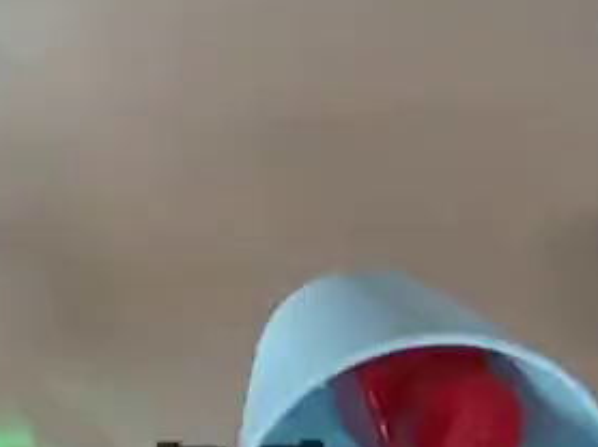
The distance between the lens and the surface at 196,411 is 24in.
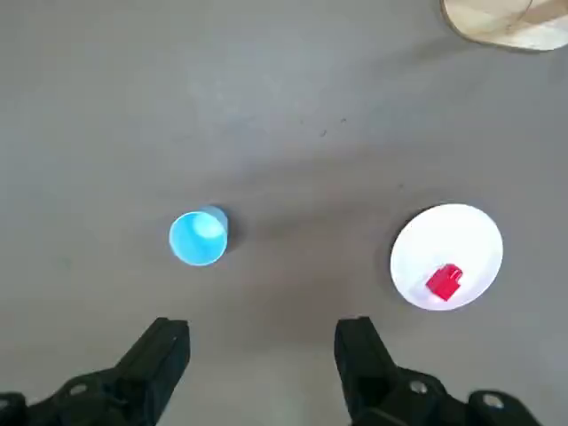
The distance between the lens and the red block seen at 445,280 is 22in.
